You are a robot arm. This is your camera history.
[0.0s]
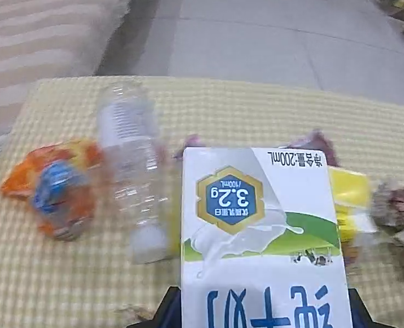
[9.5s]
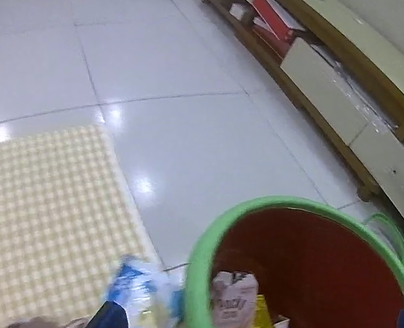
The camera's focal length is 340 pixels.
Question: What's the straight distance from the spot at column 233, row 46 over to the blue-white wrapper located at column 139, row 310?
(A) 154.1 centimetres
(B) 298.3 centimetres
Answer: A

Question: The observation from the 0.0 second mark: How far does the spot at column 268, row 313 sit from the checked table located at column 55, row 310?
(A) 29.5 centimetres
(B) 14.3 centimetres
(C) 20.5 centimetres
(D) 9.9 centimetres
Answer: C

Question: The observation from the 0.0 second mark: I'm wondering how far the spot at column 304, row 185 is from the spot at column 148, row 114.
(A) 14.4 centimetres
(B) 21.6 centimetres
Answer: B

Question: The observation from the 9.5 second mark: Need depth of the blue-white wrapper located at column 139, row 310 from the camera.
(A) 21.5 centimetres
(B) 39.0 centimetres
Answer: A

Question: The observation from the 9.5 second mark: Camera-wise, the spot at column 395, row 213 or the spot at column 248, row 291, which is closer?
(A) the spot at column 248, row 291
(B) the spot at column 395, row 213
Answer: A

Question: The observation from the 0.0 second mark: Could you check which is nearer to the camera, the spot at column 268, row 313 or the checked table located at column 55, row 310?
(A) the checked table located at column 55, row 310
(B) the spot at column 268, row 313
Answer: B

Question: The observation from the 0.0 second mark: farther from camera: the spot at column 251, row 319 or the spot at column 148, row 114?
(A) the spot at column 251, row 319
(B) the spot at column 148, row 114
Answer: B

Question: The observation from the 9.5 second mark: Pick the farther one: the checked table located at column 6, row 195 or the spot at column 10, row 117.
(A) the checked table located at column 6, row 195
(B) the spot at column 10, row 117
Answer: B

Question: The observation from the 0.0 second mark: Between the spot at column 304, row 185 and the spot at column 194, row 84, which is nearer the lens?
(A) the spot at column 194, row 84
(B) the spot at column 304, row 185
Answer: B

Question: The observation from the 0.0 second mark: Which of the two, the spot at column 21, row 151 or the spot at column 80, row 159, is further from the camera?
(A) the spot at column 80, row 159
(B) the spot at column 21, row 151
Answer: B

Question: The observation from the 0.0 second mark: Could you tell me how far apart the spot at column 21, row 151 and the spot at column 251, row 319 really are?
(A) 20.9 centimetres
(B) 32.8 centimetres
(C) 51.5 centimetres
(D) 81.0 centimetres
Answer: B

